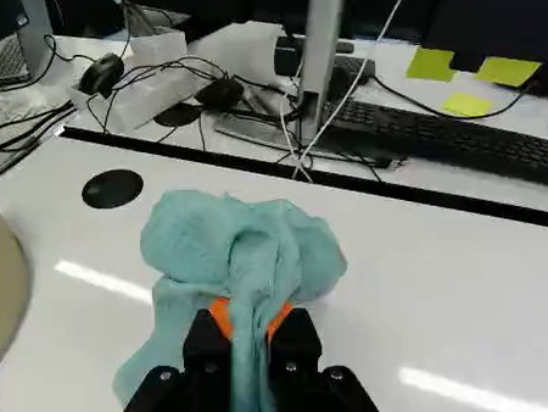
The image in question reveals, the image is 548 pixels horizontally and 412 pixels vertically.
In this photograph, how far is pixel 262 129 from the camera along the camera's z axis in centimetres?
54.0

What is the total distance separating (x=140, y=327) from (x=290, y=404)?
236 millimetres

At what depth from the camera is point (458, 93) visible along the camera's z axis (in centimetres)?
69.3

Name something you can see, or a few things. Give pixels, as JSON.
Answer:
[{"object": "towel", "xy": [247, 248]}]

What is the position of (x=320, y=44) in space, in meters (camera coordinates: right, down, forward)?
(0.059, -0.206, 0.421)

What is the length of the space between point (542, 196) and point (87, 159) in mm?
715

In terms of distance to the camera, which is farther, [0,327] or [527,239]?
[527,239]

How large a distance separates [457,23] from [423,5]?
53 mm

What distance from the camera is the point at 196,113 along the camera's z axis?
58.4 centimetres

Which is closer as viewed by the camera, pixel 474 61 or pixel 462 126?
pixel 474 61

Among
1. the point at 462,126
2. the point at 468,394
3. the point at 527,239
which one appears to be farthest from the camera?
the point at 462,126

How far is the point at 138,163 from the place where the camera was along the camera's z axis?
0.477m

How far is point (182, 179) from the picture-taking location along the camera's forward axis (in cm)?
45.4

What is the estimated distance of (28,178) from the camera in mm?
435

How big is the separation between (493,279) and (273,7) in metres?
0.486

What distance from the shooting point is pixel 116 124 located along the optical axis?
1.714ft

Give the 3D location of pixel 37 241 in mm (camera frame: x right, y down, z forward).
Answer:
(-308, 45, 349)

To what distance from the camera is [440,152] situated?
0.501 m
